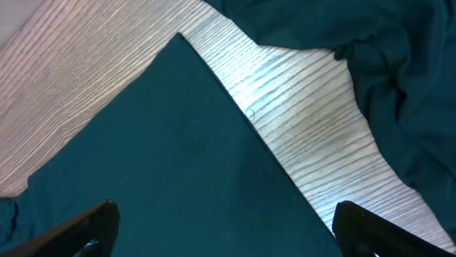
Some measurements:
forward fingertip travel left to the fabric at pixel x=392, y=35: 7 inches
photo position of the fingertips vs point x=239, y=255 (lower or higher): higher
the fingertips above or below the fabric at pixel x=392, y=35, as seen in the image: below
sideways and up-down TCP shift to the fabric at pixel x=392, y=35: right 6 inches; up 2 inches
